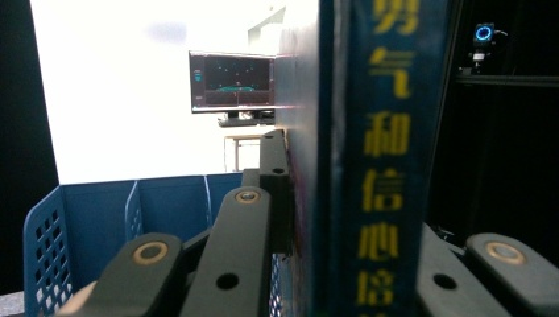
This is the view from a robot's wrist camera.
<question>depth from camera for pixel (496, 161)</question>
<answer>Approximately 137.1 cm.</answer>
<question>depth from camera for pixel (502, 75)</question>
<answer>Approximately 127.9 cm.</answer>
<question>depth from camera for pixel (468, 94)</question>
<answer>Approximately 141.9 cm.</answer>
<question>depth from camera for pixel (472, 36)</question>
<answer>Approximately 134.1 cm.</answer>
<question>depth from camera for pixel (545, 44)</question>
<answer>Approximately 121.8 cm.</answer>
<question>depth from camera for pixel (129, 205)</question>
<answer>Approximately 30.0 cm.</answer>
